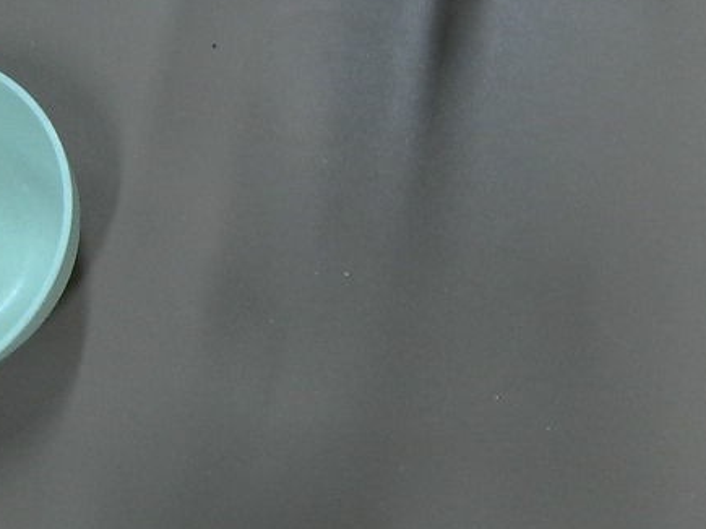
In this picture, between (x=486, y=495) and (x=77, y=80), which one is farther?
(x=77, y=80)

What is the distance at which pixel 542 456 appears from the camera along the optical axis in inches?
12.43

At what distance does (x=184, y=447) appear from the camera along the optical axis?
316 millimetres

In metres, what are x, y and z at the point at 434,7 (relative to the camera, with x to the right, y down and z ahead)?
(0.038, -0.122, 0.353)

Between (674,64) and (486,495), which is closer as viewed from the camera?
(486,495)

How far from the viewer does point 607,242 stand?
1.091ft

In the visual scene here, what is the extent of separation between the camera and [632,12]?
353mm

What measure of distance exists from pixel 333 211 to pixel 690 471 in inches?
7.30

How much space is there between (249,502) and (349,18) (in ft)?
0.729

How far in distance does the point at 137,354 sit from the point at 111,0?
0.169 m

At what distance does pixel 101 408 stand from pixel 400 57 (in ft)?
0.675

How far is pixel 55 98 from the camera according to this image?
34.5cm

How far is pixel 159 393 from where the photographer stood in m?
0.320

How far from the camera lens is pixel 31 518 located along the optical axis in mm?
311

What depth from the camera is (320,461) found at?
1.035ft

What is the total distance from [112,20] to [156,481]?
21.2 centimetres

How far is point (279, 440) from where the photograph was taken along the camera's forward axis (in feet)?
1.040

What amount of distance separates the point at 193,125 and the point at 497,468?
201 millimetres

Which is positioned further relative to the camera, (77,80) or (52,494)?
(77,80)

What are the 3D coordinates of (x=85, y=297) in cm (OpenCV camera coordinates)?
(-11.7, 1.5, 32.8)

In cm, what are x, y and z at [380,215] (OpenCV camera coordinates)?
(1.2, -2.2, 33.5)
